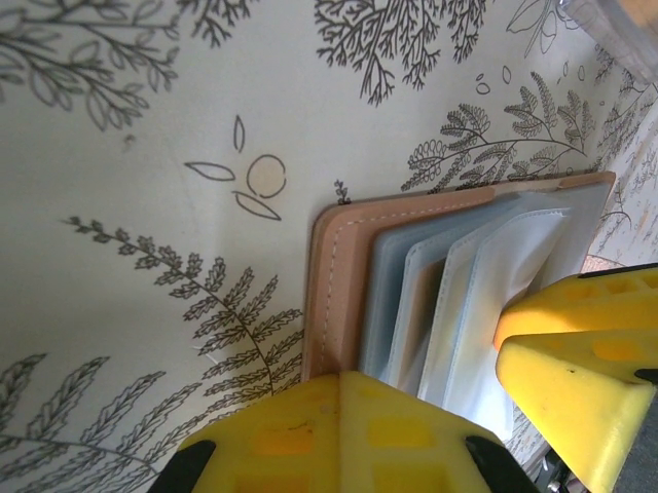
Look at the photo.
Tell me the distance between the camera and the tan credit card at (416, 309). (Unit: centimetres) Roughly is fine. Tell me briefly.
Answer:
About 9 centimeters from the camera.
Where along the depth axis is the point at (454, 435), counting from the camera? (Unit: centimetres) Roughly is fine. Tell me briefly.
Answer:
Looks like 6 centimeters.
Estimate the distance between the camera and the point at (372, 250). (Unit: centimetres) Roughly is fine. Tell me briefly.
Answer:
Around 8 centimeters.
If you measured from the camera, would the point at (57, 340) or the point at (606, 371) be closer? Answer in a sentence.
Answer:
It's the point at (57, 340).
How far away does the point at (167, 441) sit from the point where this was shot? (Unit: centimetres) Roughly is fine. Answer in a sentence.
Answer:
That's 7 centimeters.
